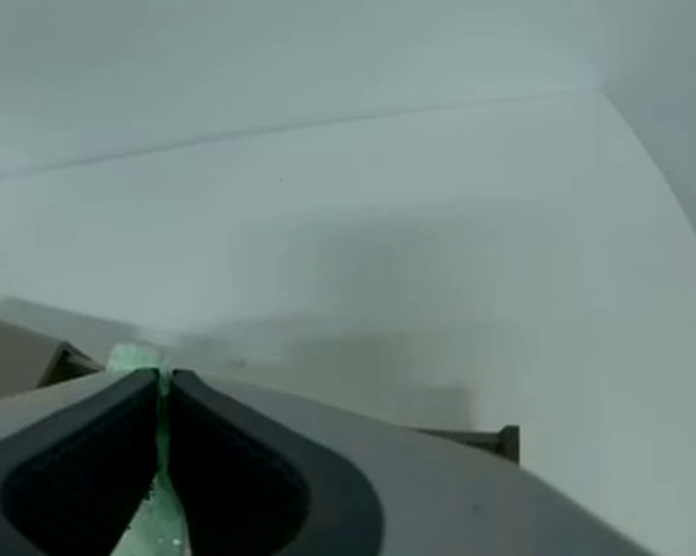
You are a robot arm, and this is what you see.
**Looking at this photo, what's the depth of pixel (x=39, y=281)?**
Its depth is about 26.1 centimetres.

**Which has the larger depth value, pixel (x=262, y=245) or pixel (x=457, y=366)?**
Pixel (x=262, y=245) is the farther one.

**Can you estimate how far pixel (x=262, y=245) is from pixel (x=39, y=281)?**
I get 22.2 centimetres.

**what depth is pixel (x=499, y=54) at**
It's 27.4 centimetres away.

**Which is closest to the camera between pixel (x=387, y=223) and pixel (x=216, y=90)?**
pixel (x=387, y=223)

